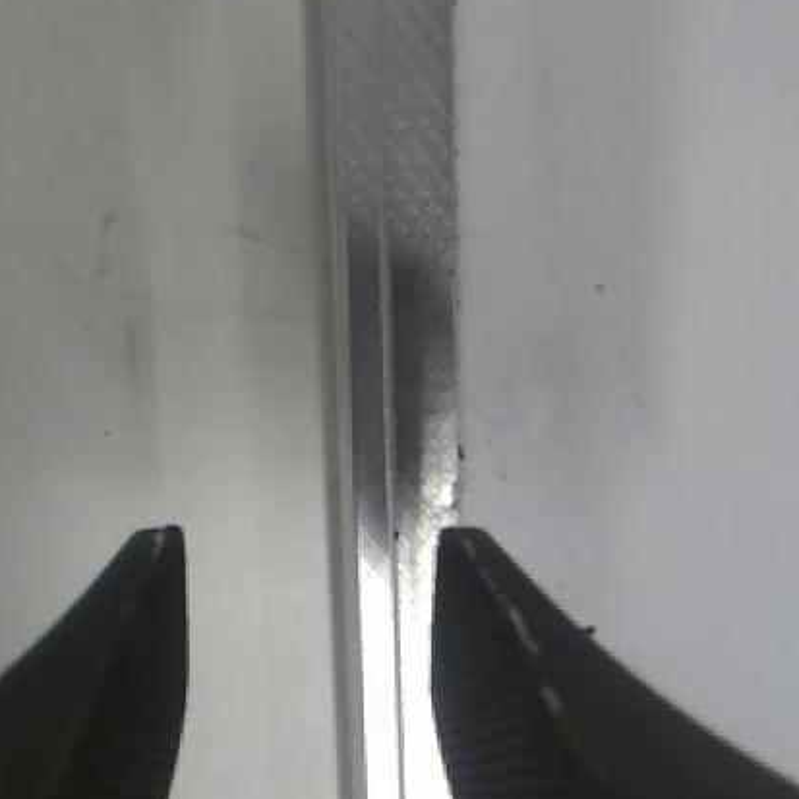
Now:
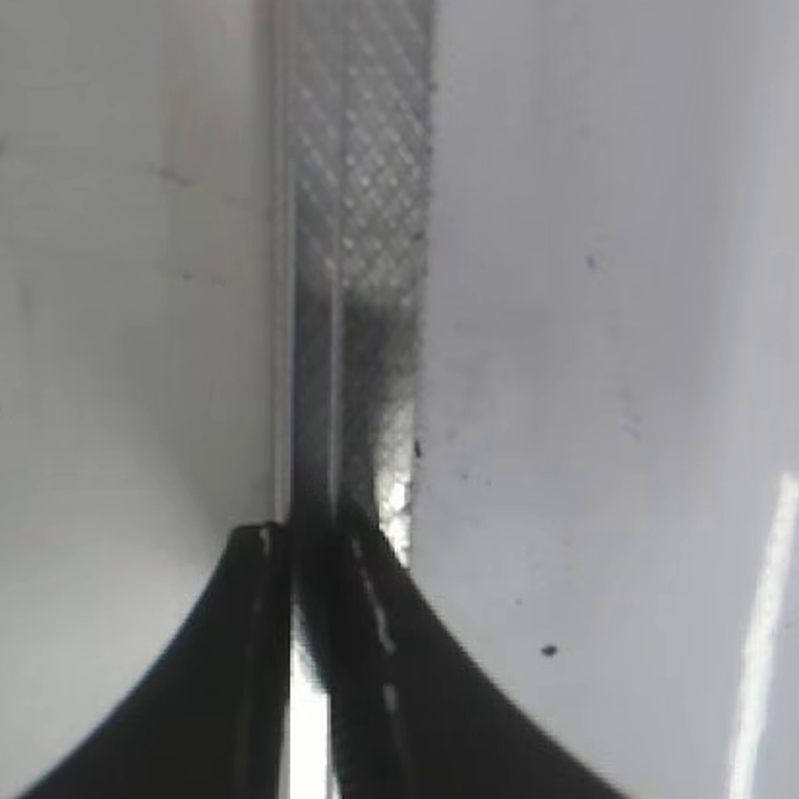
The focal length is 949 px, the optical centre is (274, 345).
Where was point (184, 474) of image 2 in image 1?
[265, 481]
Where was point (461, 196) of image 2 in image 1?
[484, 238]
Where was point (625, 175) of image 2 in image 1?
[623, 212]
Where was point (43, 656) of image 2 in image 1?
hidden
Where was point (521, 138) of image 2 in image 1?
[532, 187]
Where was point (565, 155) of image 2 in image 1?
[570, 199]
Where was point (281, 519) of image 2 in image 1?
[346, 515]
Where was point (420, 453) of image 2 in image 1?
[463, 457]
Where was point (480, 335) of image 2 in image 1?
[509, 353]
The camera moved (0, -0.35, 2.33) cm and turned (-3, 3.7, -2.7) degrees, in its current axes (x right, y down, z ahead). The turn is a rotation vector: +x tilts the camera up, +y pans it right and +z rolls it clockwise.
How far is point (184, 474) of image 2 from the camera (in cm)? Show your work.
In image 1: (265, 481)
Lens distortion: small
Corrected for the turn = (265, 481) rotated by (3, -3.7, 2.7) degrees = (199, 429)
Disparity in y = 429 - 474 = -45 px
Pixels from centre = 429 - 345 = 84 px
Depth = (focal length * move down - pixels from centre * move ahead) / disparity = (949 * (-0.35) - 84 * 2.33) / (-45) = (-332.15 - 195.72) / (-45) = -527.87 / (-45) = 11.7 cm
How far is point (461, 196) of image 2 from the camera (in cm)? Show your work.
In image 1: (484, 238)
Lens distortion: small
Corrected for the turn = (484, 238) rotated by (3, -3.7, 2.7) degrees = (428, 198)
Disparity in x = 428 - 461 = -33 px
Pixels from centre = 428 - 274 = 154 px
Depth = (focal length * move right - pixels from centre * move ahead) / disparity = (949 * 0 - 154 * 2.33) / (-33) = (0 - 358.82) / (-33) = -358.82 / (-33) = 10.9 cm
